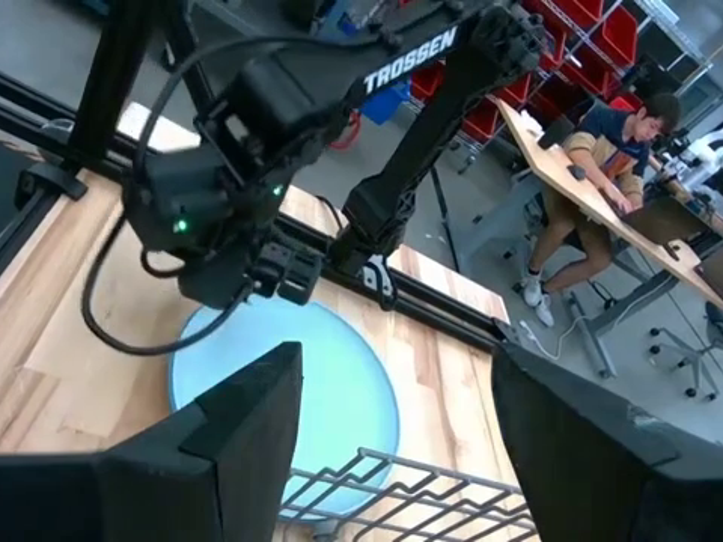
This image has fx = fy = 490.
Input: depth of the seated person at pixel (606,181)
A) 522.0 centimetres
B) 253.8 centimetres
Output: B) 253.8 centimetres
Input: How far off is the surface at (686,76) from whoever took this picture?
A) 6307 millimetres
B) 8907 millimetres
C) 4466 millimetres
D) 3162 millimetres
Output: C) 4466 millimetres
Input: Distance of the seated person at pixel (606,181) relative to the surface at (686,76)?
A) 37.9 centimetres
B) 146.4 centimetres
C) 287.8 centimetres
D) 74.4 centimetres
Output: C) 287.8 centimetres
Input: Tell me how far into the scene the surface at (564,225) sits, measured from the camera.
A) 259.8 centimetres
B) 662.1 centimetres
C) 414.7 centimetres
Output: A) 259.8 centimetres
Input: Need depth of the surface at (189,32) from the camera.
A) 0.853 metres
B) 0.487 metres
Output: B) 0.487 metres
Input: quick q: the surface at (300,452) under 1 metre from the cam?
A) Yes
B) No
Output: A) Yes
